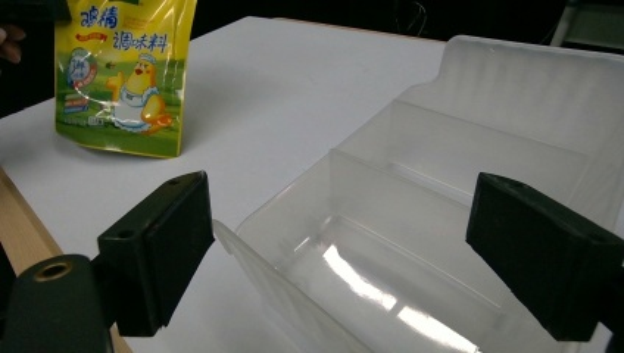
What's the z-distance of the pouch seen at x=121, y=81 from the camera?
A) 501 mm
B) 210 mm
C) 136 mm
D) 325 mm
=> D) 325 mm
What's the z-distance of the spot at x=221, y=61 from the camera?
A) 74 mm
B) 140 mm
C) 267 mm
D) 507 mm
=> D) 507 mm
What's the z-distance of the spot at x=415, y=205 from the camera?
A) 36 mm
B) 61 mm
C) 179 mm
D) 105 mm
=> C) 179 mm
